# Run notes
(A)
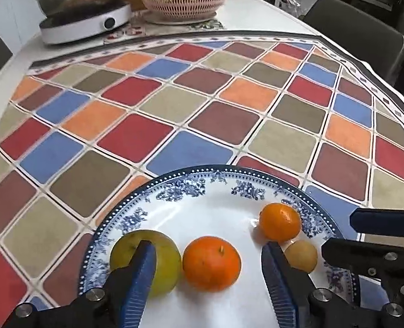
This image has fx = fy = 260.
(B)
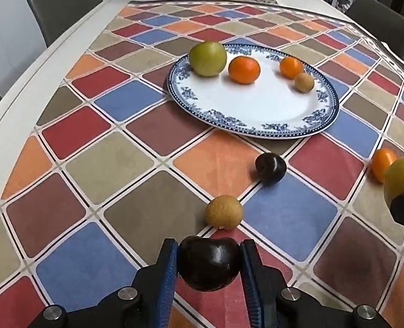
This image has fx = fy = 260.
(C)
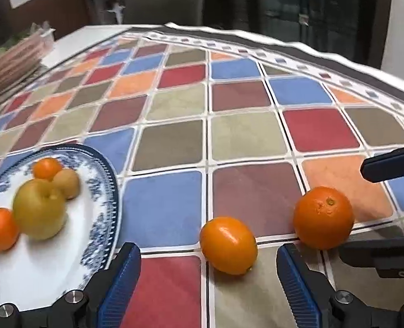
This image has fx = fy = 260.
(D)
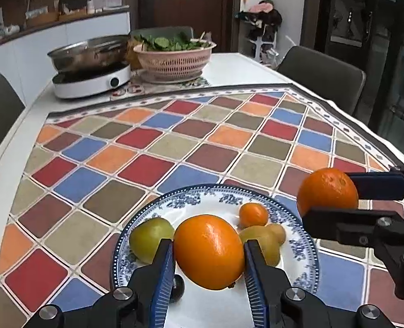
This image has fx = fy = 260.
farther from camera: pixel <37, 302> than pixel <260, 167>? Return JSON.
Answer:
{"answer": false}
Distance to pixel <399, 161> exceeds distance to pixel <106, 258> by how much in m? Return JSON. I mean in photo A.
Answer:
{"answer_m": 0.097}
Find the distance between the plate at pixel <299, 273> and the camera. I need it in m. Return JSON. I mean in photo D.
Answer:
{"answer_m": 0.229}
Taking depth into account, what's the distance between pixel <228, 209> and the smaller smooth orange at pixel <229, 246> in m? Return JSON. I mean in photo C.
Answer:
{"answer_m": 0.050}
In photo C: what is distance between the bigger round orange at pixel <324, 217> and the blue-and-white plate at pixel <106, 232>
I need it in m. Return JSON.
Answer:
{"answer_m": 0.143}
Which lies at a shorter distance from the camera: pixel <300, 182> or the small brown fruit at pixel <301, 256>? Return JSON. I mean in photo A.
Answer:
{"answer": "small brown fruit at pixel <301, 256>"}
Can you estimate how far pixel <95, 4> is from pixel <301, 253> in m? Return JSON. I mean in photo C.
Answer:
{"answer_m": 2.408}
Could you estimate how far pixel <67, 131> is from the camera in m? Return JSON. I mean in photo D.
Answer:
{"answer_m": 0.500}
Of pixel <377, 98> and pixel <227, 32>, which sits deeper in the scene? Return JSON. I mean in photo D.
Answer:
{"answer": "pixel <227, 32>"}
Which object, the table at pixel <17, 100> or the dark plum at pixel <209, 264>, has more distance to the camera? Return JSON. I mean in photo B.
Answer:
{"answer": "table"}
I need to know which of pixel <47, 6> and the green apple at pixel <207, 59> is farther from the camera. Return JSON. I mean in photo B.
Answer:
{"answer": "pixel <47, 6>"}
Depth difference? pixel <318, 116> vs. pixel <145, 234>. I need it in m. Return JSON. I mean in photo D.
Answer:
{"answer_m": 0.334}
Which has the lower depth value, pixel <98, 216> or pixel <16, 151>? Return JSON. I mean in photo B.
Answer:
{"answer": "pixel <98, 216>"}
